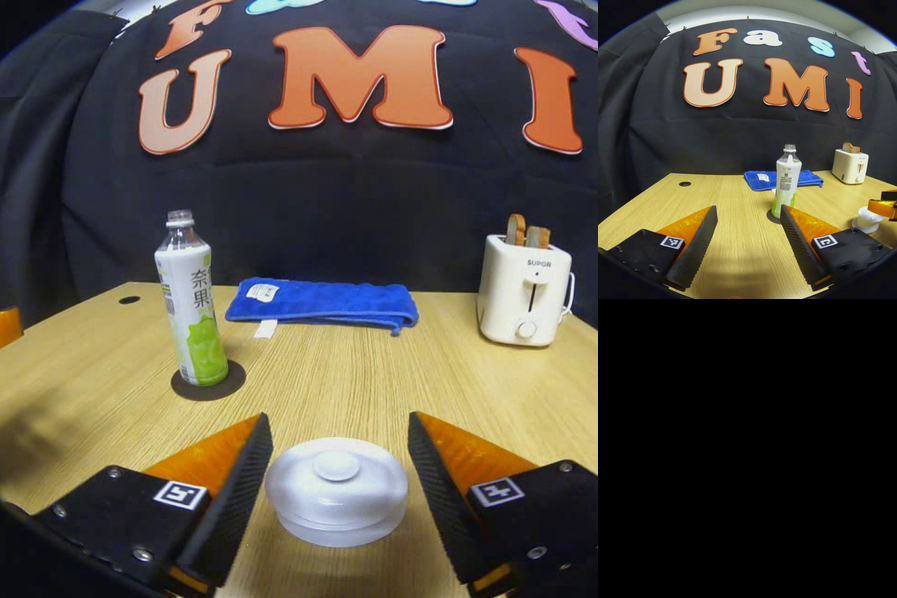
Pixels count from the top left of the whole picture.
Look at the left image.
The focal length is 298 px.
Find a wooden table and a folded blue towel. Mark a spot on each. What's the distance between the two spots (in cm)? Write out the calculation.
Wooden table: at (342, 374), depth: about 36.1 cm
Folded blue towel: at (322, 302), depth: about 55.4 cm
Gap across the image: about 9.8 cm
Depth gap = 55.4 - 36.1 = 19.3 cm
Total distance = sqrt(gap across the image^2 + depth gap^2) = sqrt(9.8^2 + 19.3^2) = 21.6 cm
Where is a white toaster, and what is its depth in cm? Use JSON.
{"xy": [524, 290], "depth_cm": 37.6}
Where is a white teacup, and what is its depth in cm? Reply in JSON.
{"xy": [338, 495], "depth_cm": 12.0}
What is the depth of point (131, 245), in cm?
62.8
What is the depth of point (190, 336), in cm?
28.6
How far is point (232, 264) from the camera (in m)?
0.69
